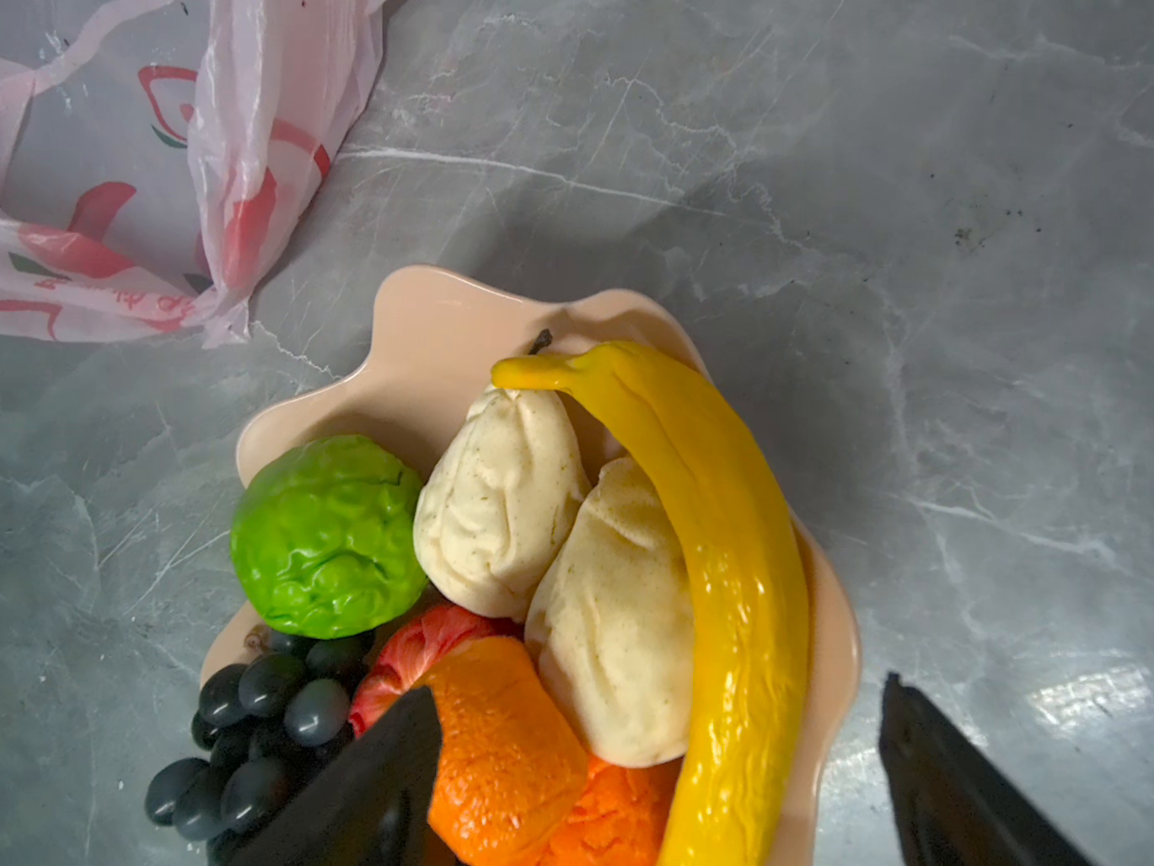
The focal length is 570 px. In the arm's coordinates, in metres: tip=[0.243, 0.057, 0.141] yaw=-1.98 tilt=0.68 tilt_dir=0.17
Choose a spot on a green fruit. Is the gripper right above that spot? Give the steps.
Green fruit: at (324, 555)
Spot straight below the gripper: (724, 635)
Gap right in the picture ≈ -0.136 m
Gap up in the picture ≈ 0.009 m
Picture right, in the arm's axes = (cos(yaw), sin(yaw)) = (cos(-1.98), sin(-1.98)) = (-0.398, -0.917)
Picture up, in the arm's axes = (-sin(yaw), cos(yaw)) = (0.917, -0.398)
Move = gap right × picture right + gap up × picture up = -0.136 × (-0.398, -0.917) + 0.009 × (0.917, -0.398) = (0.062, 0.121) m
Target = tip + move = (0.243, 0.057) + (0.062, 0.121) = (0.305, 0.178) m
Distance to move = √(0.062² + 0.121²) = 0.136 m
Lined up (within 0.02 m)? 0.136 ≥ 0.02, so no
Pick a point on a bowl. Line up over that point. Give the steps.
Bowl: at (447, 327)
Spot straight below the gripper: (724, 635)
Gap right in the picture ≈ -0.114 m
Gap up in the picture ≈ 0.084 m
Picture right, in the arm's axes = (cos(yaw), sin(yaw)) = (cos(-1.98), sin(-1.98)) = (-0.398, -0.917)
Picture up, in the arm's axes = (-sin(yaw), cos(yaw)) = (0.917, -0.398)
Move = gap right × picture right + gap up × picture up = -0.114 × (-0.398, -0.917) + 0.084 × (0.917, -0.398) = (0.122, 0.071) m
Target = tip + move = (0.243, 0.057) + (0.122, 0.071) = (0.365, 0.128) m
Distance to move = √(0.122² + 0.071²) = 0.141 m
Lined up before moving (within 0.02 m)? 0.141 ≥ 0.02, so no
